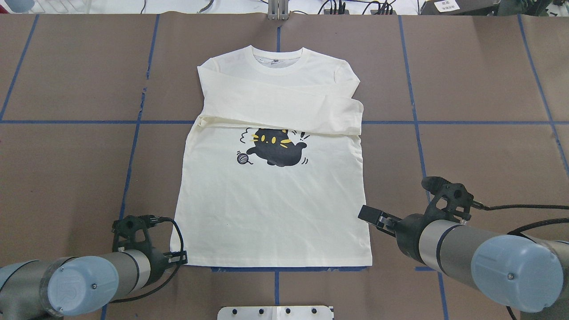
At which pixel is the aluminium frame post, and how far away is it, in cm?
(278, 10), 98.9 cm
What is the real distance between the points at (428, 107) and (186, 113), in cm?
71.4
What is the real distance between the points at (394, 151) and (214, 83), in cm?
55.5
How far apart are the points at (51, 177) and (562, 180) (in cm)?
138.0
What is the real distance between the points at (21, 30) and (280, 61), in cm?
83.9
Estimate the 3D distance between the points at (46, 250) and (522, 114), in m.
1.339
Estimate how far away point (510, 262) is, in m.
0.325
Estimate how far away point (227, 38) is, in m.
1.006
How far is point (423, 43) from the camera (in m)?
1.000
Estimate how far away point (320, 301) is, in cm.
73.4
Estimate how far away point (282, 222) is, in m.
0.795
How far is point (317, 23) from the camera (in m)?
1.027
